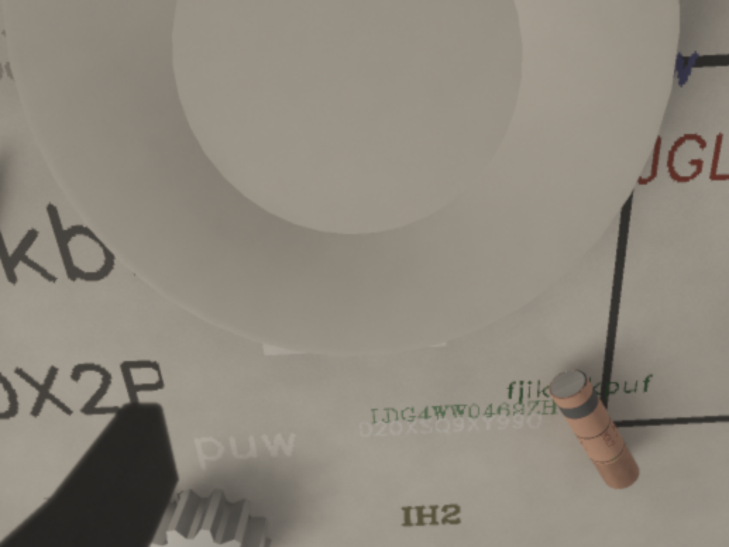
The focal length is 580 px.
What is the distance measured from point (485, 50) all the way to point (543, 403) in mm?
131

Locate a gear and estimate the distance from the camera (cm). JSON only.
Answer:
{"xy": [212, 543], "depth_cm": 22.5}

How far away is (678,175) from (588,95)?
1.82 inches

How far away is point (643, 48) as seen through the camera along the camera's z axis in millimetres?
148

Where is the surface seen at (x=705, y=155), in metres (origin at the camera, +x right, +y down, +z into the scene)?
(0.107, -0.037, 0.175)

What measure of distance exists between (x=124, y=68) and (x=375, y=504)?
18.6cm

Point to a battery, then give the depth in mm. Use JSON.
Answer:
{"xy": [594, 429], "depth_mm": 204}

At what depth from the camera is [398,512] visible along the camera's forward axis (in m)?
0.24

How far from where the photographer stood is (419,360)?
21.1cm

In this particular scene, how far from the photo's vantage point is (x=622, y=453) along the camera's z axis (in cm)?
21.1

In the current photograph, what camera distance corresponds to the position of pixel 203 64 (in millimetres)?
165

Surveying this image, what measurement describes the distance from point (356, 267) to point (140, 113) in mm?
77

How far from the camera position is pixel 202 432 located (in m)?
0.23

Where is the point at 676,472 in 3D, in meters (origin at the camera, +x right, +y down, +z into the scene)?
(0.126, 0.080, 0.231)

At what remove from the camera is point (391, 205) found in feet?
0.59

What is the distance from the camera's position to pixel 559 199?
0.556 ft
